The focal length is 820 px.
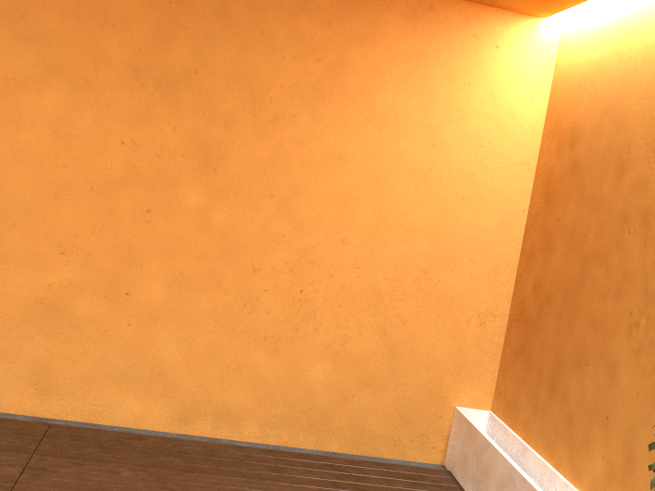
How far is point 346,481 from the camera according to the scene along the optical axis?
4.85 metres

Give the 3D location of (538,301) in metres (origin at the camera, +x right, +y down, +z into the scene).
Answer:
(1.29, 0.34, 5.00)

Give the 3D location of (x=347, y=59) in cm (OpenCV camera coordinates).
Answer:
(13, -116, 511)

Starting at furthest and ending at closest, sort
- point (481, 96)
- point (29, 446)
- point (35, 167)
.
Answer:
1. point (481, 96)
2. point (35, 167)
3. point (29, 446)

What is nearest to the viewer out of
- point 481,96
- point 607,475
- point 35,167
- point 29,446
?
point 607,475

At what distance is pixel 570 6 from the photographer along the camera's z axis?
484 cm

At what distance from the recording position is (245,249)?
5.14 metres

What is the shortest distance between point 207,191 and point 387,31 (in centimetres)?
151

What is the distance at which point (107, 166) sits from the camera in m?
4.97

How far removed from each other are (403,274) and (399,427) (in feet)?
3.30

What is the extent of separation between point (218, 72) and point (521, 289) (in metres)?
2.36

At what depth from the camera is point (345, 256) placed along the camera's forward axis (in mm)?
5236

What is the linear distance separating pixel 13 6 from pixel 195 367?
2420 mm

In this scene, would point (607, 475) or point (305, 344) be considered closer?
point (607, 475)

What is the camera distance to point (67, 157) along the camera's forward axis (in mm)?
4932

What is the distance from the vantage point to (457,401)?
17.9 feet

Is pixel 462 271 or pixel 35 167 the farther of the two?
pixel 462 271

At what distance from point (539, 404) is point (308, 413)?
1.46 m

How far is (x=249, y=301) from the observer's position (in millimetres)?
5180

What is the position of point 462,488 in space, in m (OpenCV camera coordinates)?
(0.83, 1.48, 5.06)

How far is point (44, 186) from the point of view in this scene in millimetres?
4934

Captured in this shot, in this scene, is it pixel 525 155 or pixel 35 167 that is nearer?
pixel 35 167

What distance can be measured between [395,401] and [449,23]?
2.46m
